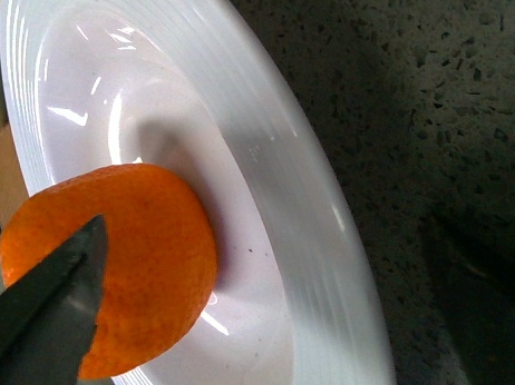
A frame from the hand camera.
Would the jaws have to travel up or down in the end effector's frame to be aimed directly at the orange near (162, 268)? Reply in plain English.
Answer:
Shift down.
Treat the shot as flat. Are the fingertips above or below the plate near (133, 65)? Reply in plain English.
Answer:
The fingertips appear below the plate near (133, 65) in the shot.
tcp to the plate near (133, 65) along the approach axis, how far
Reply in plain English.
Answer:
7.6 cm more.
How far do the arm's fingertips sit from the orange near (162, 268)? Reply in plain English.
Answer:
I'd put it at 4.8 cm.
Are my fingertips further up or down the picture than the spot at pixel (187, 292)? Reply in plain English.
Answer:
The fingertips are further up in the picture.
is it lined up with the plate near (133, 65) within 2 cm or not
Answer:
No
